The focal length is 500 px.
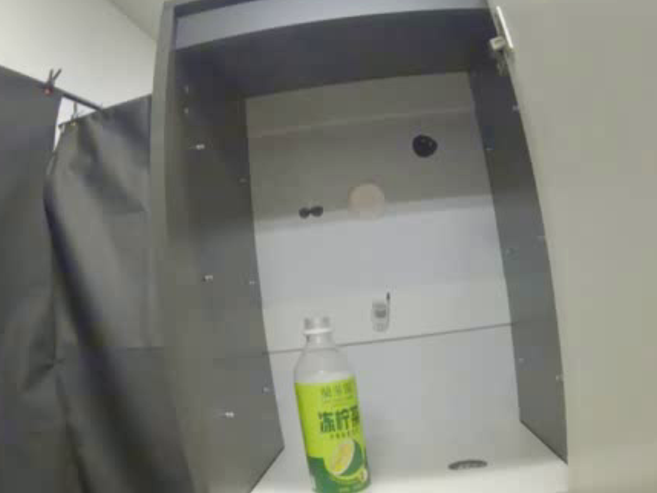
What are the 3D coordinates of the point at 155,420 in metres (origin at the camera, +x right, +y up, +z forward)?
(-0.214, -0.232, 0.532)

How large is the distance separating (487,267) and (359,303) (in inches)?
4.70

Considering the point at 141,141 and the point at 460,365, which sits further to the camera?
the point at 141,141

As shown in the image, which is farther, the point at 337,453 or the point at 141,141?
the point at 141,141

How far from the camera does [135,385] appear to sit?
0.54 m

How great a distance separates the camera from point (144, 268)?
0.56 meters

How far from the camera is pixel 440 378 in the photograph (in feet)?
1.33

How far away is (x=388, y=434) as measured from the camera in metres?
0.40

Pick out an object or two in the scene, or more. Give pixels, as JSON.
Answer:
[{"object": "clear bottle", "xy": [330, 415]}, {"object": "cabinet", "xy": [204, 239]}]

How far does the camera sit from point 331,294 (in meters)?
0.42

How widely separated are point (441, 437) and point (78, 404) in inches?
17.66

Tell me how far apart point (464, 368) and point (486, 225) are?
145 millimetres

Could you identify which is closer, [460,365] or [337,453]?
[337,453]

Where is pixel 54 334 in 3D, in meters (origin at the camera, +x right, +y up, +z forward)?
(-0.359, -0.120, 0.557)

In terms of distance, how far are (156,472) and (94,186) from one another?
1.373 feet

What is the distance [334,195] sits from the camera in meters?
0.43

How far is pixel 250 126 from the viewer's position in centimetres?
44.9

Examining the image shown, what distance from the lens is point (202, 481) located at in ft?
0.79
